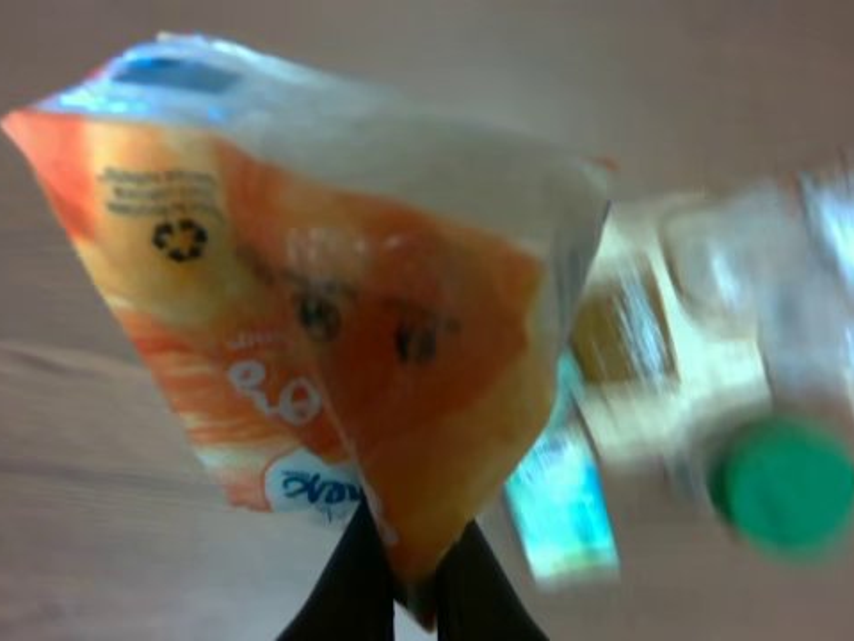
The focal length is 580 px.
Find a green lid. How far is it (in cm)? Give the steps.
Location: (781, 479)
Edges: (745, 535), (835, 439)
Size in the image = √((835 − 745)² + (535 − 439)²) = 132 px
Physical size ≈ 7.0 cm
Depth = focal length × physical size ÷ size in the image = 580 × 7.0 ÷ 132 = 30.8 cm
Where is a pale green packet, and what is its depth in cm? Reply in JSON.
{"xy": [555, 501], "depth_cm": 34.1}
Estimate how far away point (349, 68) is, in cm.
36.0
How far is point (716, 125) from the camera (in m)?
0.367
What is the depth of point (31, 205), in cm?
35.5
